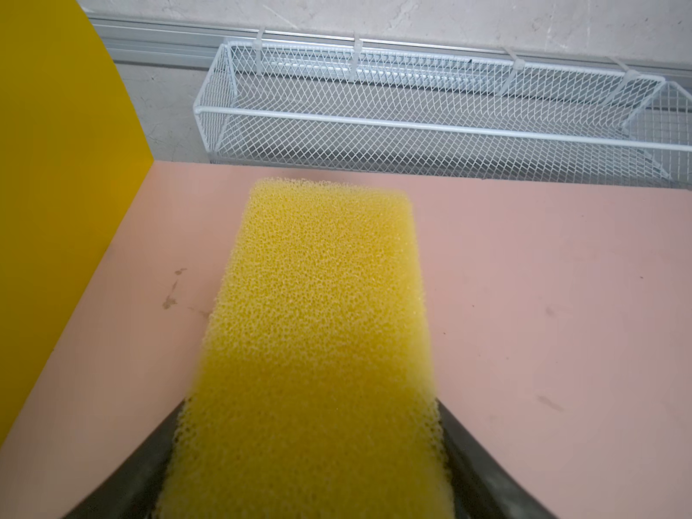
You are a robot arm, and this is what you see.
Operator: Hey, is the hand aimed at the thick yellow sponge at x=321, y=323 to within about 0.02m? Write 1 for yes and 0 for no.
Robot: 0
